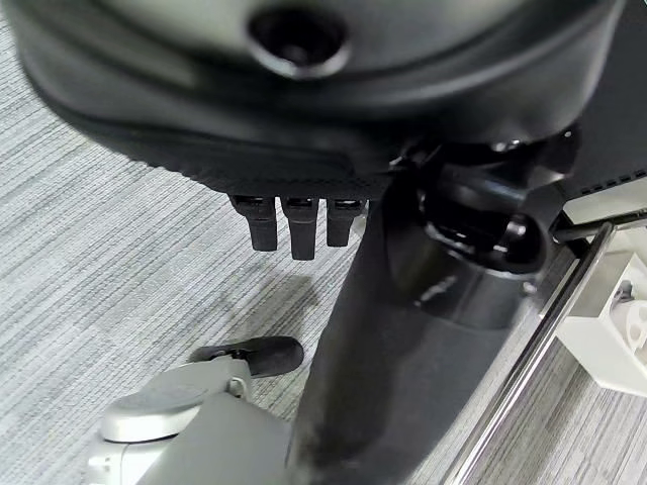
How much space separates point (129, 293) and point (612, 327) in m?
0.912

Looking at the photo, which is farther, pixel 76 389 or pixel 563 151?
pixel 76 389

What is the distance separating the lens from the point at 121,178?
0.540 meters

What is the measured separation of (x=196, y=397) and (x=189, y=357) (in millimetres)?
300

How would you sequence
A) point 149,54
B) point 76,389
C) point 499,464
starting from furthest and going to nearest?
point 499,464
point 76,389
point 149,54

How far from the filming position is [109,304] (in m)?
0.518

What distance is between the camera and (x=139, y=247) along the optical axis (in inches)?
21.11

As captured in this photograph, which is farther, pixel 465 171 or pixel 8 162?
pixel 8 162

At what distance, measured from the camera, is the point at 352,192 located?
8.1cm

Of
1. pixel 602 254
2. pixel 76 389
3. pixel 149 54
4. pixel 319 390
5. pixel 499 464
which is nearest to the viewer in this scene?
pixel 149 54

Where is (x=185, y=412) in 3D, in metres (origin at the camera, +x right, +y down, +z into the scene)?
(-0.125, 0.129, 0.251)

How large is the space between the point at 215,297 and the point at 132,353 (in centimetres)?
15.7

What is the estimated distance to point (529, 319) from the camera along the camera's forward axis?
685mm

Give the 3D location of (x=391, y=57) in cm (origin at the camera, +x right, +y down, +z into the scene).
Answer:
(0.8, -3.0, 4.6)

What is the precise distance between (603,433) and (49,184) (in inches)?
52.26

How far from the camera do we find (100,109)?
0.175ft

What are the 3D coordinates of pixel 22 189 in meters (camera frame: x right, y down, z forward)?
(-0.519, -0.107, 0.500)

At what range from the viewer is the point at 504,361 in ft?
2.186

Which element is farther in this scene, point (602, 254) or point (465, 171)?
point (602, 254)

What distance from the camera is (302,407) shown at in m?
0.105

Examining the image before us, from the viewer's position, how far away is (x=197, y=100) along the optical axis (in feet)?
0.170

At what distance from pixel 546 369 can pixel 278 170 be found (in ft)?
2.915
